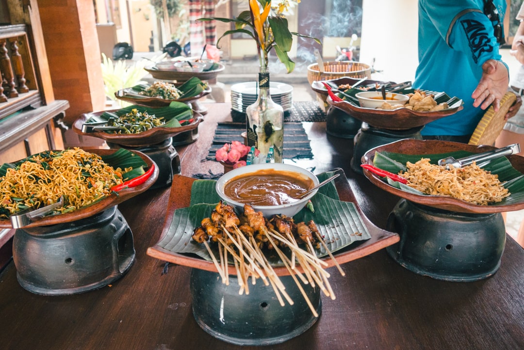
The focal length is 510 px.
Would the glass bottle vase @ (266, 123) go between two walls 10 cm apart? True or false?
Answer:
True.
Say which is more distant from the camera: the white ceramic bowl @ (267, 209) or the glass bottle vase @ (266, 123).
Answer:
My answer is the glass bottle vase.
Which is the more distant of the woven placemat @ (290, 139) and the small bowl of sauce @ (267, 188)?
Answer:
The woven placemat is deeper.
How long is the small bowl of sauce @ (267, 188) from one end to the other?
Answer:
Approximately 17.4 cm.
